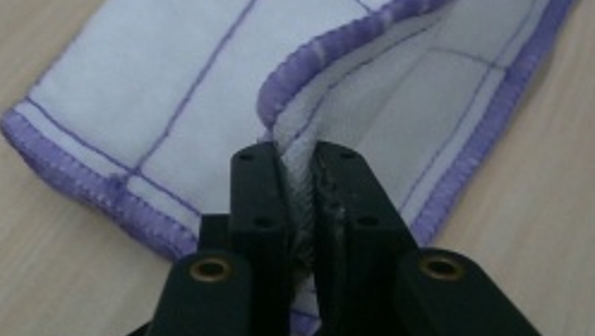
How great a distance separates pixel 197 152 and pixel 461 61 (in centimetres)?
7.2

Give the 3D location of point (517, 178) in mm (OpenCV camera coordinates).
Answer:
(56, 3, 139)

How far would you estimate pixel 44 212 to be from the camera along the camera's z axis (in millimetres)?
145

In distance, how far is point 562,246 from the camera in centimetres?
13.0

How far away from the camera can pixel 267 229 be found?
0.077 m

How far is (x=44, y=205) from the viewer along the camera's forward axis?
0.479 ft

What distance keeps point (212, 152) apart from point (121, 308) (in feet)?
0.151

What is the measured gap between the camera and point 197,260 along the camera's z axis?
0.231ft

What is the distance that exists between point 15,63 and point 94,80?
5.1 centimetres

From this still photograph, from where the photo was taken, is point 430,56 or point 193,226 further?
point 430,56

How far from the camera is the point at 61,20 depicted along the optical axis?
18.3 centimetres

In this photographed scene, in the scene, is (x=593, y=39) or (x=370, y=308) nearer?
(x=370, y=308)

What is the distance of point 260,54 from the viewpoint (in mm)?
155

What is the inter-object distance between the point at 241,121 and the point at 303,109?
0.018 m

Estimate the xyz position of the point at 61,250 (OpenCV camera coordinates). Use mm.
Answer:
(-65, 23, 139)

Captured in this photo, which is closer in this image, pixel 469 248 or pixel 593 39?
pixel 469 248

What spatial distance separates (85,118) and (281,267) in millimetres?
90

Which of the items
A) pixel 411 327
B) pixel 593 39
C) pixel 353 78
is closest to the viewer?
pixel 411 327

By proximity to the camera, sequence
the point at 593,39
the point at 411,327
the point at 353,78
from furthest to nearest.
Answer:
the point at 593,39, the point at 353,78, the point at 411,327

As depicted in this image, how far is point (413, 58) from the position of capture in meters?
0.140

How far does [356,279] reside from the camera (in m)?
0.077

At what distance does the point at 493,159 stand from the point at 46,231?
0.397ft

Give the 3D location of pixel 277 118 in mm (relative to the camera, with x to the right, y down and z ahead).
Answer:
(-5, -12, 124)
